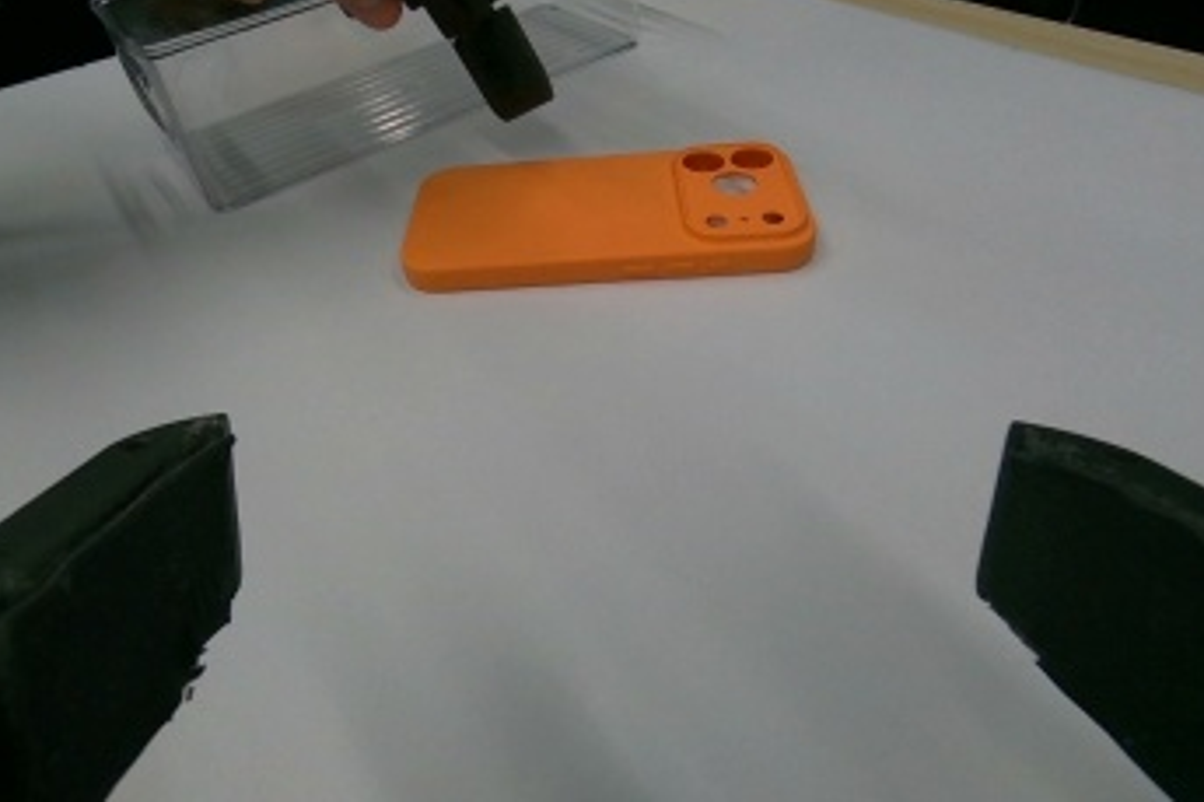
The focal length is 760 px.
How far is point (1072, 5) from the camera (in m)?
1.361
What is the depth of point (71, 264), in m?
0.334
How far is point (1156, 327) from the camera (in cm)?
23.2
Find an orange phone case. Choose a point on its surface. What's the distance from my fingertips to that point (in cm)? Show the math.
Where the fingertips would meet: pixel (592, 426), depth ≈ 11.2 cm
Orange phone case: pixel (694, 211), depth ≈ 28.0 cm
Ahead = object depth − fingertip depth = 28.0 − 11.2 = 16.8 cm
Right of the fingertips ≈ 5.1 cm
Down from the fingertips ≈ -6.9 cm
Distance = √(ahead² + right² + down²) = √(16.8² + 5.1² + (-6.9)²) = 18.9 cm
